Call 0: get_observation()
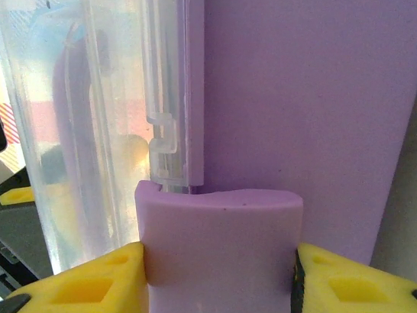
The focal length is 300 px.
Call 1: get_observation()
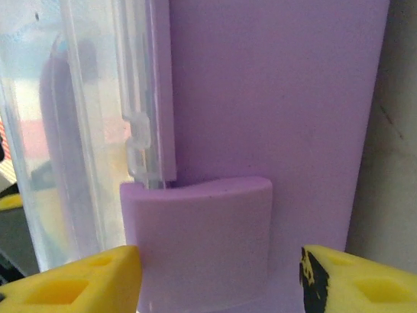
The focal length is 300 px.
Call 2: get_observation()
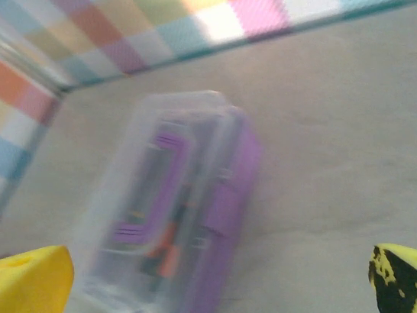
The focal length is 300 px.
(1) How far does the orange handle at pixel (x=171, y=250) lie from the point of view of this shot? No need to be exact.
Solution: 308 millimeters
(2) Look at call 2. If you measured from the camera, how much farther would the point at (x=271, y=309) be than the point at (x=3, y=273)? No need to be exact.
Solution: 249 millimeters
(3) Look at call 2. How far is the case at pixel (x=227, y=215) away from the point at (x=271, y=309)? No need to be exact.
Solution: 109 millimeters
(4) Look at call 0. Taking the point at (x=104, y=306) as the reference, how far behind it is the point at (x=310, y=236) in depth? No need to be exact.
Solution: 44 millimeters
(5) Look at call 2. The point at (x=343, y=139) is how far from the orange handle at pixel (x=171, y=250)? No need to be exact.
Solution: 245 millimeters
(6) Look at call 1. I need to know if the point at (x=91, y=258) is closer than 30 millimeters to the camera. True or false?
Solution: false
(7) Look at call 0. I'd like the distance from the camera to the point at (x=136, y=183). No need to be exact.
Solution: 108 millimeters
